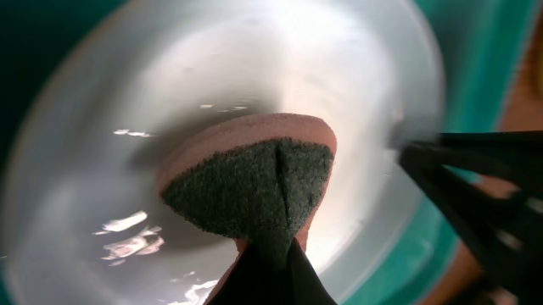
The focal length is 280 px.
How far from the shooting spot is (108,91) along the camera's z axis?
8.0 centimetres

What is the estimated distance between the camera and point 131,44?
8.1cm

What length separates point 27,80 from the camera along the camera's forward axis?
0.075m

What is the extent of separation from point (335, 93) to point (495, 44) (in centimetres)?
13.5

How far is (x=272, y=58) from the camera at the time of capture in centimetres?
10.6

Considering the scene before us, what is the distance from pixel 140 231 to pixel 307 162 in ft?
0.224

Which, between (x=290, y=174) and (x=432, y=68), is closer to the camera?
(x=290, y=174)

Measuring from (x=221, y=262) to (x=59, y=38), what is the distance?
0.351 ft

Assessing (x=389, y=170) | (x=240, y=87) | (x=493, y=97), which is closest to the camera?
(x=240, y=87)

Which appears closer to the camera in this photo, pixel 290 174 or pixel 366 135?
pixel 290 174

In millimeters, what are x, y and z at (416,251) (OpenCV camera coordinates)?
(136, 93, 261)

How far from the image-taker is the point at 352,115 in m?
0.139

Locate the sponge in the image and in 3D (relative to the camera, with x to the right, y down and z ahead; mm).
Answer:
[255,174], at (-5, 6, 81)

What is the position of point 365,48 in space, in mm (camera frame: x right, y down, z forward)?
(42, -48, 126)

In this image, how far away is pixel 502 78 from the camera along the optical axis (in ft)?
0.610

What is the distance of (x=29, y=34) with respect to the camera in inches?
2.81

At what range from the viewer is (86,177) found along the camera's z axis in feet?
0.283
